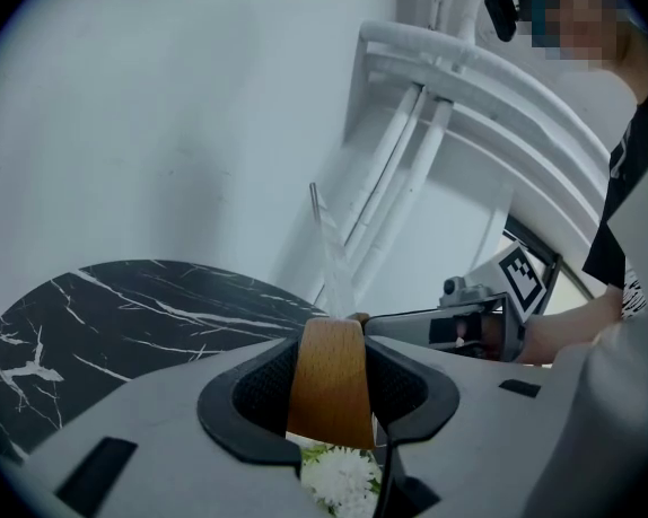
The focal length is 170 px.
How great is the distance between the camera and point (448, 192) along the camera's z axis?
2.642 feet

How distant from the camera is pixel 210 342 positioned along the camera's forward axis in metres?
0.248

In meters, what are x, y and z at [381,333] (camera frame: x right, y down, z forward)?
(0.046, 0.061, 0.129)

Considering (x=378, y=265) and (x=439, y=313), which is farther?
(x=378, y=265)

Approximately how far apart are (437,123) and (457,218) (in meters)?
0.520

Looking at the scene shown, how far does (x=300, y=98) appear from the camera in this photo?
48.5 cm

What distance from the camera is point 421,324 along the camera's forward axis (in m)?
0.118

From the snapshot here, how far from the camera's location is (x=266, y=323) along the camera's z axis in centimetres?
38.5

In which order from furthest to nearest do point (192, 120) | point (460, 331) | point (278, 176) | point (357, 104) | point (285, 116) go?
point (357, 104), point (278, 176), point (285, 116), point (192, 120), point (460, 331)

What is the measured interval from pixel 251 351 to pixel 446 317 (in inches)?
5.47

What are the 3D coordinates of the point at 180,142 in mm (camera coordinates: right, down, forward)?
(-323, -261, 267)

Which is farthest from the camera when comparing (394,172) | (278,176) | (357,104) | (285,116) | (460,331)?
(357,104)

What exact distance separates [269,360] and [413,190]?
2.668 feet

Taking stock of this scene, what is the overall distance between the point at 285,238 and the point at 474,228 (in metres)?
1.073

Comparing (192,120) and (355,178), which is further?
(355,178)

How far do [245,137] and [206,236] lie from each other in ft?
1.061

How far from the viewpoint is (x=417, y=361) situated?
0.223ft

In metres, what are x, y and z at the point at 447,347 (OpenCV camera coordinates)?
(0.095, 0.068, 0.106)

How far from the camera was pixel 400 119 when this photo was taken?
66.8cm

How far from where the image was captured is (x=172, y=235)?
0.357 meters

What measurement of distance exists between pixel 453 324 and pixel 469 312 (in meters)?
0.019

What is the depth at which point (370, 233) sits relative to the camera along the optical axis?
0.741 meters

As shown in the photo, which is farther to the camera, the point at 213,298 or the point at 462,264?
the point at 462,264
